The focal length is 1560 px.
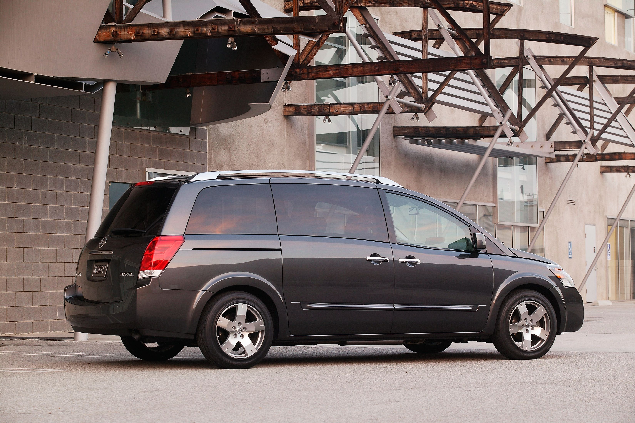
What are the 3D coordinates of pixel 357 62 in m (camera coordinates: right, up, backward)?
(0.96, 3.60, -37.50)

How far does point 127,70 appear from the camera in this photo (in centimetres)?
2218

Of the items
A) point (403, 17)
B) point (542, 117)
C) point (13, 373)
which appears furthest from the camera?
point (542, 117)

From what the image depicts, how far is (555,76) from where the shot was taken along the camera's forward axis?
174ft

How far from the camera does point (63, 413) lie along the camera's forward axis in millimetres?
9904

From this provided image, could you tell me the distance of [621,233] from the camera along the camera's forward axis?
60512mm

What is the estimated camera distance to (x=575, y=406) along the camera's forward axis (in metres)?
10.8

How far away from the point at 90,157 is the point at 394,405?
1653 centimetres

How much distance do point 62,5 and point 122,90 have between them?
6.85 meters

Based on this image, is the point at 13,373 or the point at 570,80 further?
the point at 570,80

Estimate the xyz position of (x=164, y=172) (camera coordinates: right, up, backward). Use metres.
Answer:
(-2.87, 0.73, -29.05)

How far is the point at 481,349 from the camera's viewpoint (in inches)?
795

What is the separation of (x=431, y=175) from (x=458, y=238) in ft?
83.9

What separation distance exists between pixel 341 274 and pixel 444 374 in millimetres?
1778

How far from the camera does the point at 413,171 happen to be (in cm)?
4100

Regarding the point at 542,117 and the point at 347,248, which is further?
the point at 542,117

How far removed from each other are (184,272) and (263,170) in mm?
1868

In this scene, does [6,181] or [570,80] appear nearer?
[6,181]

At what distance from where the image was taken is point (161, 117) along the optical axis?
2890 cm

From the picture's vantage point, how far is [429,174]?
4226 cm

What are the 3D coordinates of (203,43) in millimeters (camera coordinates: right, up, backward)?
(-2178, 3210, -29770)

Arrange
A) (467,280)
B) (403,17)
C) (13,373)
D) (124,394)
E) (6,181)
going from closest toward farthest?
(124,394) < (13,373) < (467,280) < (6,181) < (403,17)

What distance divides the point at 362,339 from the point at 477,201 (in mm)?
30125
